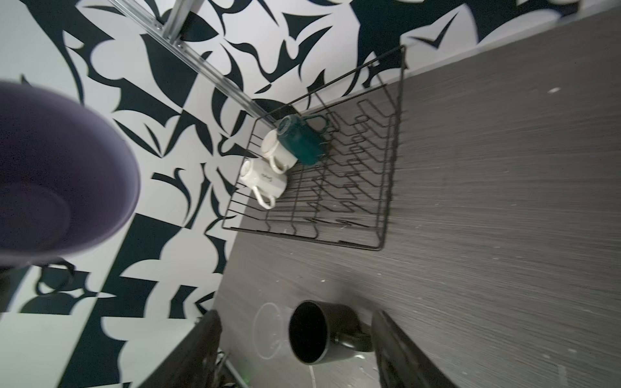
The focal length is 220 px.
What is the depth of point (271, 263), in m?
0.580
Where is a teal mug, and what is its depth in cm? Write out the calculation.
Pixel: (301, 144)
Edge pixels: (303, 117), (303, 164)
Size in pixels = 164 - 117 = 47 px
Real size ≈ 10.6 cm
Depth = focal length × real size / size in pixels = 220 × 10.6 / 47 = 49.6 cm
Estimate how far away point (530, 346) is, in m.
0.240
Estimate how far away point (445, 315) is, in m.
0.298
